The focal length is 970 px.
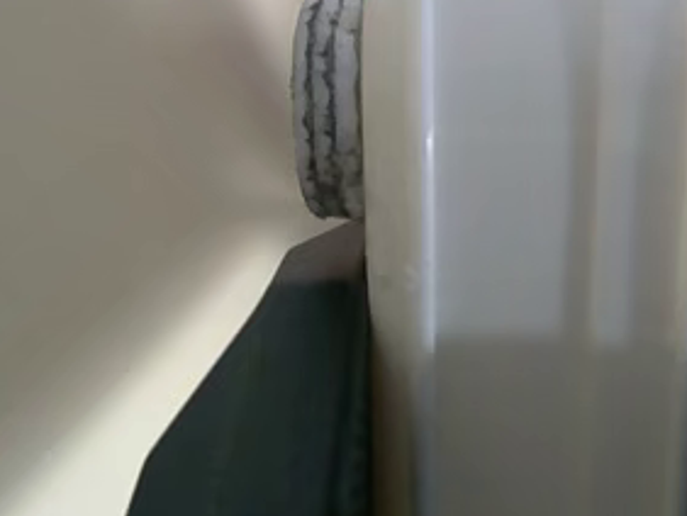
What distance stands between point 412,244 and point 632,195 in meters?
0.02

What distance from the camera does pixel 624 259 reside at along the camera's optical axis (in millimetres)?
66

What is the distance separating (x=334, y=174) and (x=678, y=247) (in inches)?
1.08

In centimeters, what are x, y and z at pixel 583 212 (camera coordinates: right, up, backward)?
(1.7, 0.3, -6.6)

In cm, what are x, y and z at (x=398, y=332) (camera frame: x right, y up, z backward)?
(0.4, -0.5, -7.0)

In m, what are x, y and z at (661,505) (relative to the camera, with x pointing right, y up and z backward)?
(0.023, -0.018, -0.069)

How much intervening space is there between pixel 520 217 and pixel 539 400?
13mm

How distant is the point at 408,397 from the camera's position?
7.1 cm

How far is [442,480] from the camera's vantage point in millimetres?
72

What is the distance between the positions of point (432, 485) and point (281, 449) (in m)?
0.01

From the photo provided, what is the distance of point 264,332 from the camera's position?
0.07m

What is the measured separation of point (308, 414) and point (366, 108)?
0.02 metres

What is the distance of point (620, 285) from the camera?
6.6cm

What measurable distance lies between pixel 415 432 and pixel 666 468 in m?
0.02

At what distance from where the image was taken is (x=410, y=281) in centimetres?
6.8

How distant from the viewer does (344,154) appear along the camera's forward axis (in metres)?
0.08

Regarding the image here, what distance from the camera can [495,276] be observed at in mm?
67

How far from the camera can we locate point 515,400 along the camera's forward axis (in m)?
0.07
